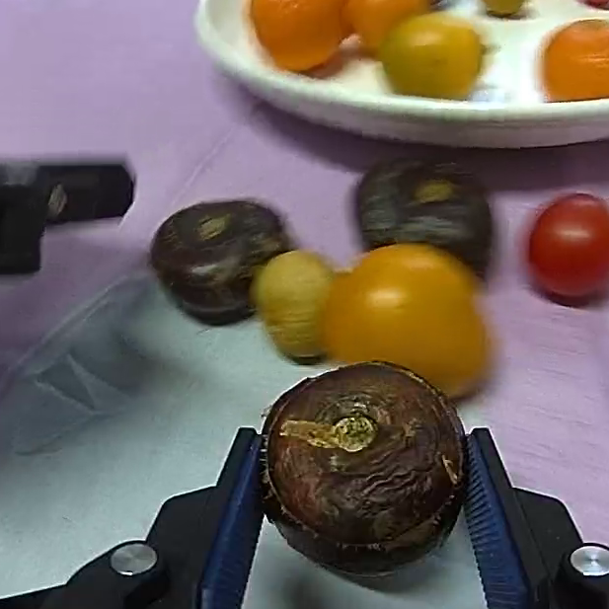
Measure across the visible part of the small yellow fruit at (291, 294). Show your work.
True size ≈ 2.8 cm
Opposite edges: (282, 353), (298, 250)
Size in the image = √((298 - 282)² + (353 - 250)²) = 104 px
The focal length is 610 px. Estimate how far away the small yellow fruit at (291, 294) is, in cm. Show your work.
Distance = focal length × true size / size in the image = 610 × 2.8 / 104 = 16.4 cm
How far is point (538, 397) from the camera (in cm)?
15.2
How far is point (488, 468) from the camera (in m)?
0.103
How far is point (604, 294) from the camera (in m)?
0.171
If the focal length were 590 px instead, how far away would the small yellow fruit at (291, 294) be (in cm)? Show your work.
Distance = focal length × true size / size in the image = 590 × 2.8 / 104 = 15.9 cm
